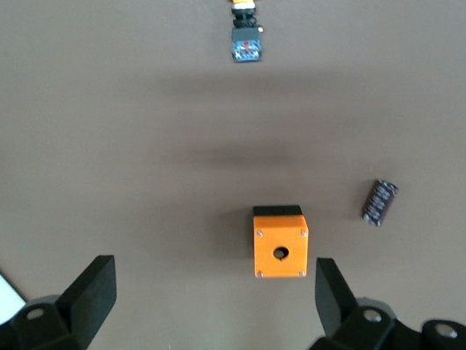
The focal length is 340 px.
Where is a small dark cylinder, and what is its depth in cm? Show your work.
Position in the image: (379, 201)
Opposite edges: (368, 223), (388, 182)
Size in pixels = √((388 - 368)² + (223 - 182)²) = 46 px
Actual size ≈ 6.6 cm
Distance from the camera = focal length · actual size / size in pixels = 340 · 6.6 / 46 = 48.8 cm
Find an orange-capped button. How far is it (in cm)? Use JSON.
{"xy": [245, 26], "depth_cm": 40.5}
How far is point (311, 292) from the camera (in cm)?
56.0
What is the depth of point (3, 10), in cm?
42.3
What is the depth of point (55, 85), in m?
0.453
